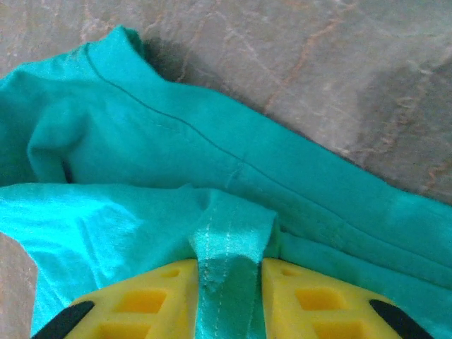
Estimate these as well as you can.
Q: Lateral offset, tool tip to the teal cloth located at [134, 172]? Measure in centimetres. Use a full sentence.
A: The arm's lateral step to align the jaws with the teal cloth is 3.9 centimetres left.
Q: Which one, up or down in the camera frame, makes the tool point straight at the teal cloth? Use a full sentence.
A: In image space, the end effector points at the teal cloth after moving up.
Q: What's the camera depth reading for the teal cloth? Measure in centimetres. Use a full sentence.
A: The z-distance from the camera to the teal cloth is 11.4 centimetres.
